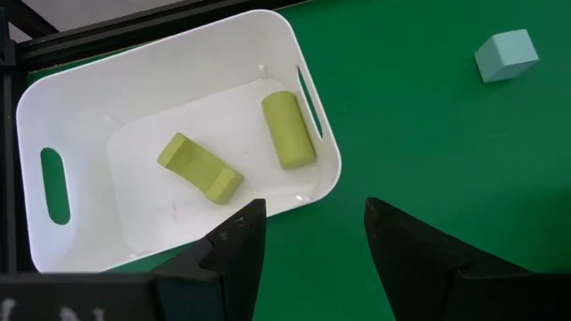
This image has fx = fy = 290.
Suppose a calibration error shifted a marker from the lime bar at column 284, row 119 to the block at column 506, row 54. In which direction is the shift, right or left? right
If the robot must leave behind whichever item appears nearer the bottom of the photo, which of the lime bar or the block at column 506, row 54 does it take? the block
From the camera's view, the space between the block at column 506, row 54 and the lime bar lies on which side of the lime bar, left or right? right
If this photo were flipped upside down, would the lime bar appear above the block at column 506, row 54? yes
